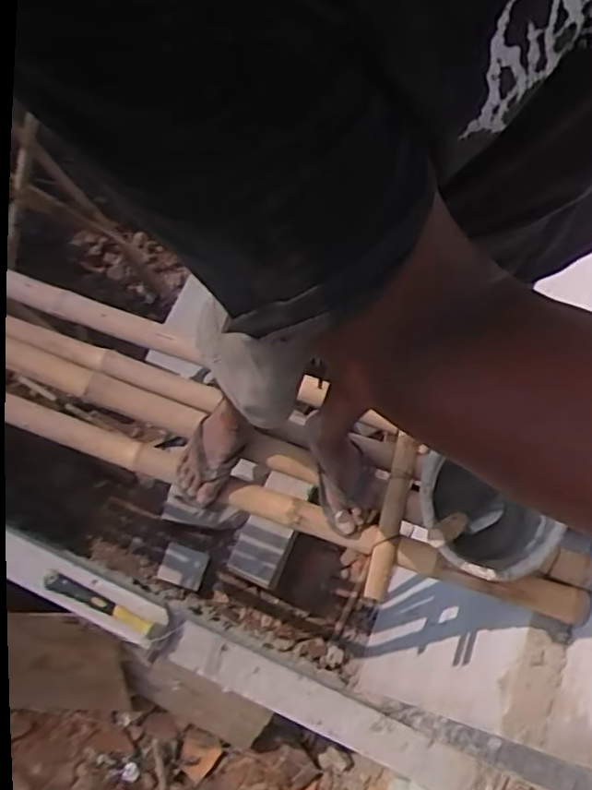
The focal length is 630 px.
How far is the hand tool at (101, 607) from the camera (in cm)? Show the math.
Edge pixels: (47, 577), (158, 639)
Real size across the line of sight ≈ 23.4 cm
Size in the image = √((158 - 47)² + (639 - 577)²) = 127 px
Distance = focal length × real size / size in the image = 630 × 23.4 / 127 = 116.1 cm
